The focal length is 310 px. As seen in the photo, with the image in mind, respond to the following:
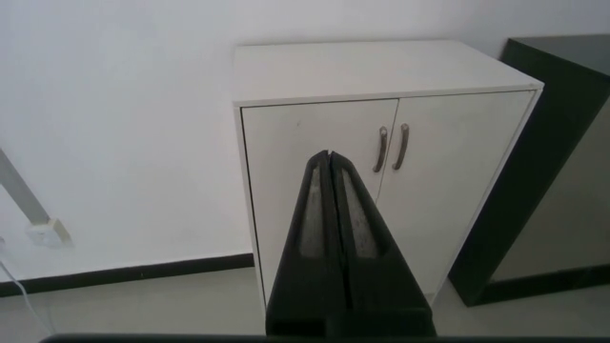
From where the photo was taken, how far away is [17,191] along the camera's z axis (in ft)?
2.632

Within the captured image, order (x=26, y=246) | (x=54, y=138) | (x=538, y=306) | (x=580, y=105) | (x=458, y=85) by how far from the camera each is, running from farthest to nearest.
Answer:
(x=538, y=306), (x=26, y=246), (x=54, y=138), (x=580, y=105), (x=458, y=85)

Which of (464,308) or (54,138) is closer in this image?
(54,138)

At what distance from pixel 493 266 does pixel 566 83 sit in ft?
1.746

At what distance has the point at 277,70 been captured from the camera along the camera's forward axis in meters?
0.559

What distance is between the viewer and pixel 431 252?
31.95 inches

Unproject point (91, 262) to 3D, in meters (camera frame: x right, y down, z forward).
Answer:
(-0.703, 0.286, 1.024)

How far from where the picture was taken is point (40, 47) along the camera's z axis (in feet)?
2.062

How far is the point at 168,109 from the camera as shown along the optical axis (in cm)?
75.1

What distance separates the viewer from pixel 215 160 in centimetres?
86.2

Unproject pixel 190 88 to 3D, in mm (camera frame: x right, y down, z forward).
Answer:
(-268, -207, 730)

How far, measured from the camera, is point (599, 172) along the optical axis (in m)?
0.728

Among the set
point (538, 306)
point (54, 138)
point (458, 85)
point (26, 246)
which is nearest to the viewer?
point (458, 85)

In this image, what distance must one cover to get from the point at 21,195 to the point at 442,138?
1035 mm

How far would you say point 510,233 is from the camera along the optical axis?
832 mm

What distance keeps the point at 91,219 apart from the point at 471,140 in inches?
40.23

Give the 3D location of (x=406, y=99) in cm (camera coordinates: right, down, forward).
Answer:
(16.7, -12.5, 50.6)

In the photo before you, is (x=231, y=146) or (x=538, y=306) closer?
(x=231, y=146)

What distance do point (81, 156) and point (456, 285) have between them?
4.038 ft

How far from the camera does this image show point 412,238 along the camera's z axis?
29.55 inches

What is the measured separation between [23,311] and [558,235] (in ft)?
5.499

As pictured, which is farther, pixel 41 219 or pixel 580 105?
pixel 41 219

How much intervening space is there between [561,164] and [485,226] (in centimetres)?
29.7
